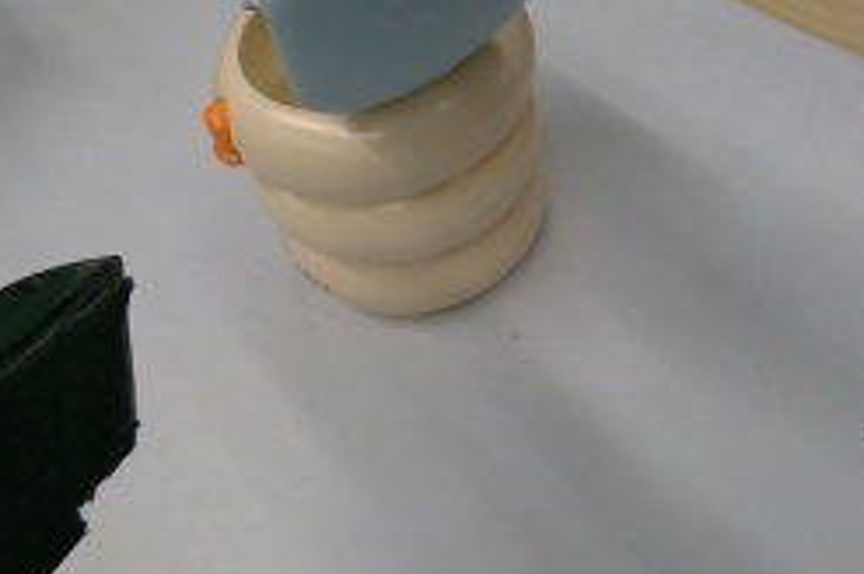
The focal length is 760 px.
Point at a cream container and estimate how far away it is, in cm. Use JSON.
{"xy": [397, 183], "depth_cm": 21.9}
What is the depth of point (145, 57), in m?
0.409
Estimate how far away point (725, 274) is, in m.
0.269
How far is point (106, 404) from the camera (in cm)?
7.8
